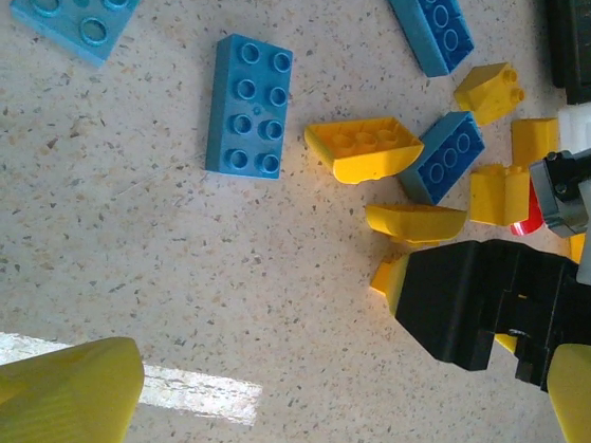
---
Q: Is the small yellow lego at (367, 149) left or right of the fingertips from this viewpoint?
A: Right.
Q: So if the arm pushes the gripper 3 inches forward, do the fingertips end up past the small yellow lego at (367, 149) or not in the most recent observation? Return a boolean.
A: False
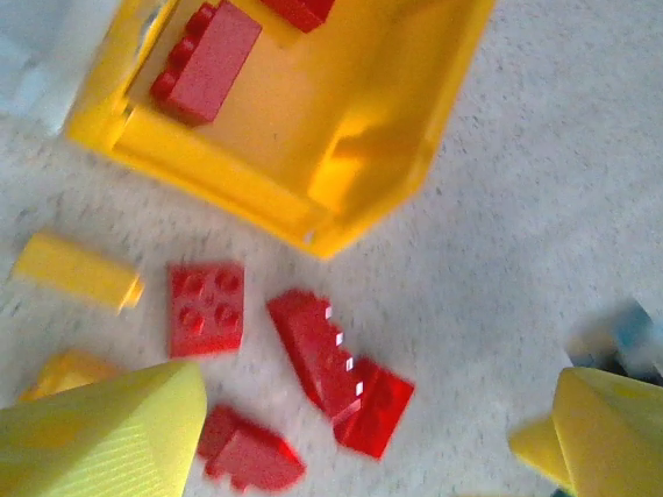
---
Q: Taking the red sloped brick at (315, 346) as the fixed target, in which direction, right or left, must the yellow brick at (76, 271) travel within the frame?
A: Right.
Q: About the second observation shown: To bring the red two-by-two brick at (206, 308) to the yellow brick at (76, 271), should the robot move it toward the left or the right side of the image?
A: Left.
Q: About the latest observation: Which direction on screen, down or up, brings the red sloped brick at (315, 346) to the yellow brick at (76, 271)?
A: Up.
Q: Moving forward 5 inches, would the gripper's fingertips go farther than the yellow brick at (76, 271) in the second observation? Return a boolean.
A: True
